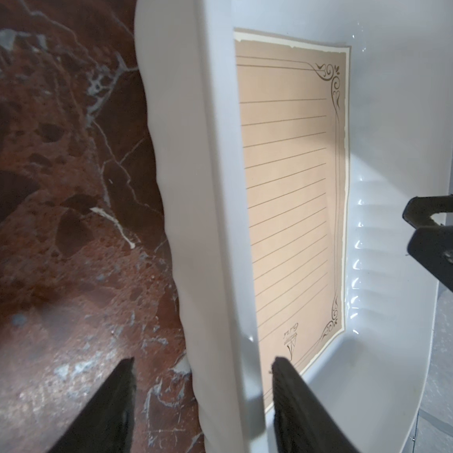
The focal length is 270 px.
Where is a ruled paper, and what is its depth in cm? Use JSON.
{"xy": [291, 79], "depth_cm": 18.1}
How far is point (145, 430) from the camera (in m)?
0.15
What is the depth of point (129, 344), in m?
0.13
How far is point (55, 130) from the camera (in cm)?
10.3
